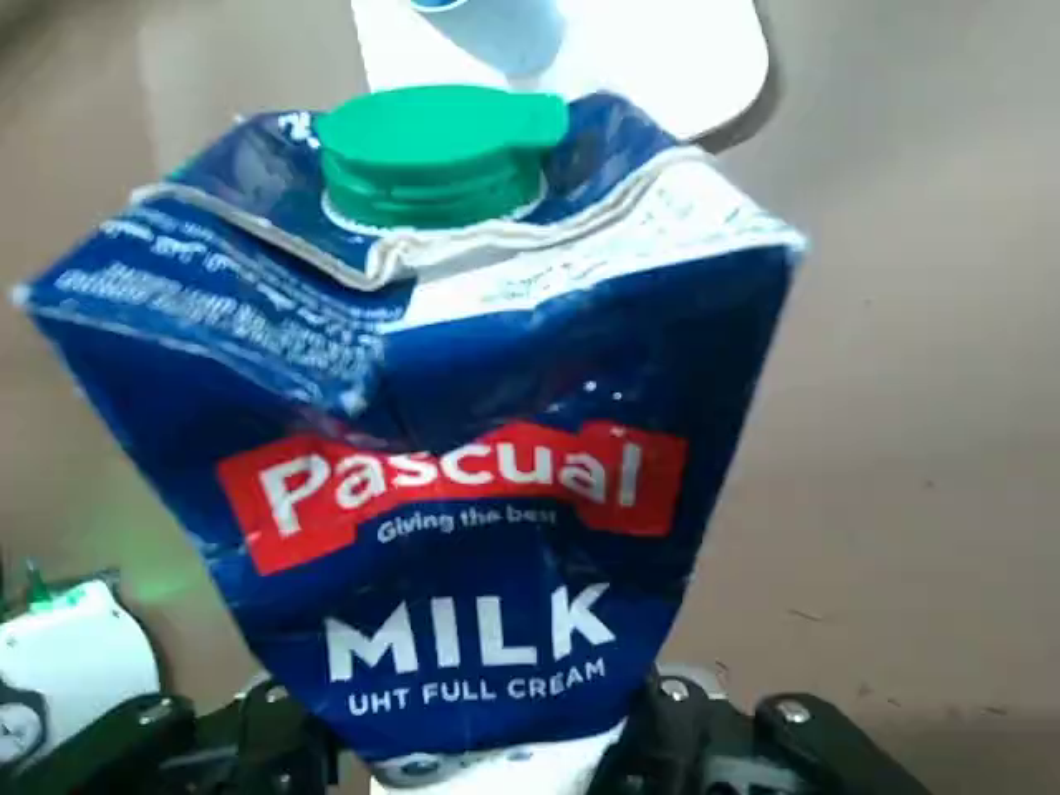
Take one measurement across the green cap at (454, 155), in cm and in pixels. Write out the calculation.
True size ≈ 2.8 cm
Edge pixels: (321, 162), (545, 151)
Apparent size = √((545 - 321)² + (162 - 151)²) = 224 px
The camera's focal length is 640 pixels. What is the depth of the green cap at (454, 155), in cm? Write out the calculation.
Depth = focal length × true size / apparent size = 640 × 2.8 / 224 = 8.0 cm
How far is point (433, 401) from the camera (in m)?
0.066
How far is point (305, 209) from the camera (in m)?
0.078
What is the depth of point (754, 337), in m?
0.065
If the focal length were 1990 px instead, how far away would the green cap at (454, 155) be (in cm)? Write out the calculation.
Depth = focal length × true size / apparent size = 1990 × 2.8 / 224 = 24.9 cm
